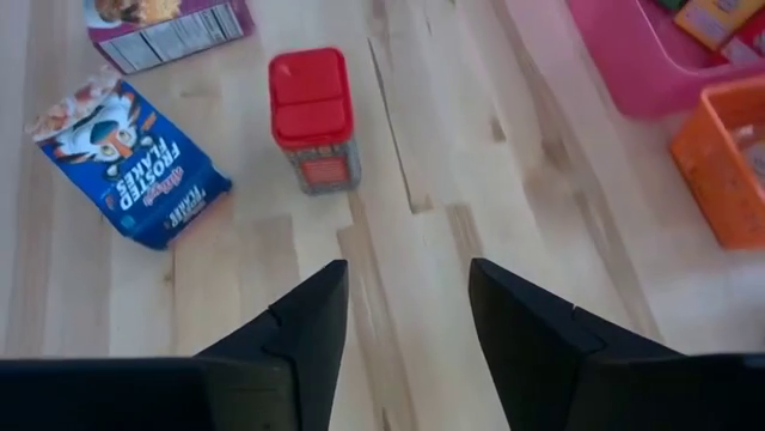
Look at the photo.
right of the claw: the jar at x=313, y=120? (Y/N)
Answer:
N.
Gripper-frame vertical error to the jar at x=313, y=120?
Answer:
Up 1.1 inches.
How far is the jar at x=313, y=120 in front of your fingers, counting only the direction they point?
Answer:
5.2 inches.
